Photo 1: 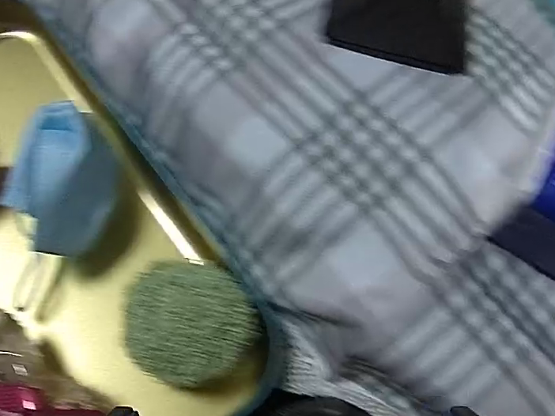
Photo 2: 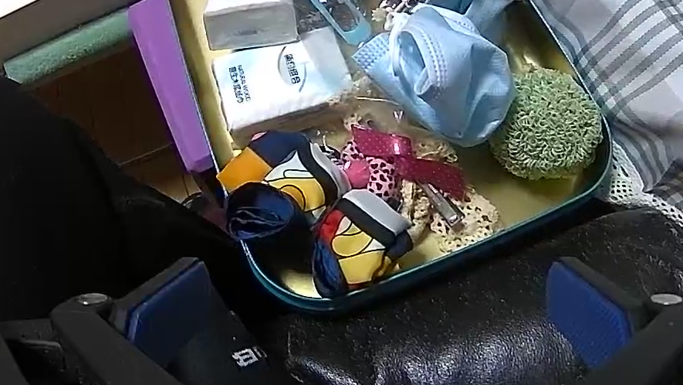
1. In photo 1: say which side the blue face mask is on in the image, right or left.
left
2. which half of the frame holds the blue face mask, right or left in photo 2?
right
